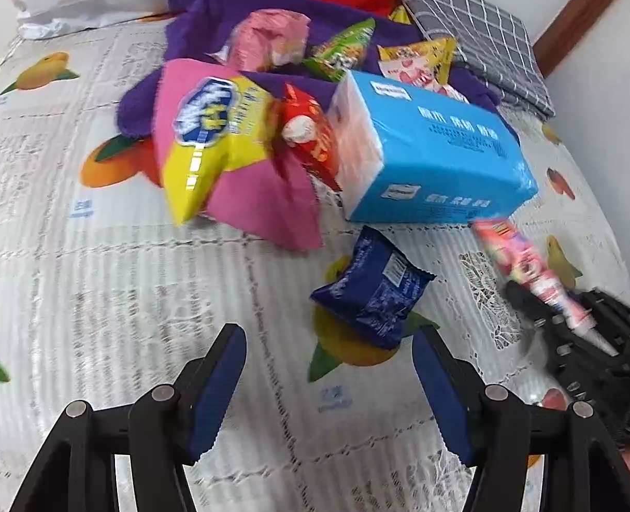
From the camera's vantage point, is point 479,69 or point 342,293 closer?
point 342,293

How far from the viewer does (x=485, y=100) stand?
0.979ft

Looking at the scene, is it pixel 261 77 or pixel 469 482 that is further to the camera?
pixel 261 77

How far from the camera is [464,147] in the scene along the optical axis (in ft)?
0.580

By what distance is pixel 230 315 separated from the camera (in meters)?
0.151

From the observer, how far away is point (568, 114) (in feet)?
1.649

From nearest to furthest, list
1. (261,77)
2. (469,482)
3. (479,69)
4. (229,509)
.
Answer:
(229,509) → (469,482) → (261,77) → (479,69)

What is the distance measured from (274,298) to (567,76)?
0.801m

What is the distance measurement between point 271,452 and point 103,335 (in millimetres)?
96

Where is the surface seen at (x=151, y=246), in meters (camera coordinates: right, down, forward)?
(-0.087, -0.004, 0.153)

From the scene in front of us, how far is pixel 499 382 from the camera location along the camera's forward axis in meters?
0.175

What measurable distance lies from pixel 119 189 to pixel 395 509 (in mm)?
235

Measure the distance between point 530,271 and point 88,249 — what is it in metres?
0.274

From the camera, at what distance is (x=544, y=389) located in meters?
0.184

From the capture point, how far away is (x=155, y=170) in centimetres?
17.1

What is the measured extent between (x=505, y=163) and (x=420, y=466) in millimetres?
203

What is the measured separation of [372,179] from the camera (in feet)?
0.537

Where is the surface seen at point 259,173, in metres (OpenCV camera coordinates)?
(-0.026, -0.038, 0.145)

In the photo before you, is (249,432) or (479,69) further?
(479,69)

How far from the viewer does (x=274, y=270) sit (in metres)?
0.169

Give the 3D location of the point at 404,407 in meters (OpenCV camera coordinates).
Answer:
(0.047, 0.081, 0.151)

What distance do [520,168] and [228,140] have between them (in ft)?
0.672

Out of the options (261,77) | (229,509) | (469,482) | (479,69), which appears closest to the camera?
(229,509)
